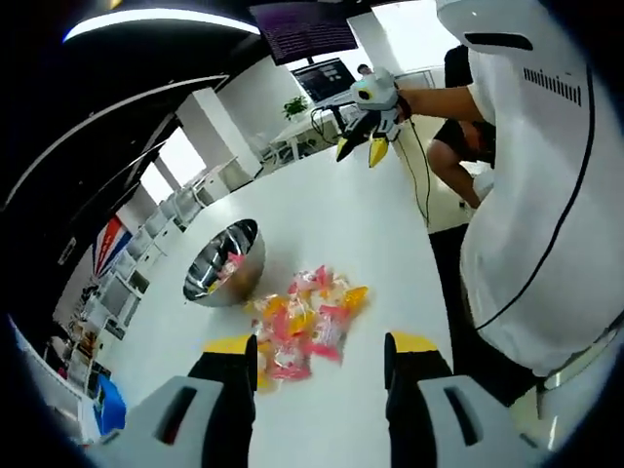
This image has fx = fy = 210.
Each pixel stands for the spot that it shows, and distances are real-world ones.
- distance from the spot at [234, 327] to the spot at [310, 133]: 263.9 centimetres
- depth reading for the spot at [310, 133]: 246.9 centimetres
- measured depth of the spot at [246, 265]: 30.1 centimetres
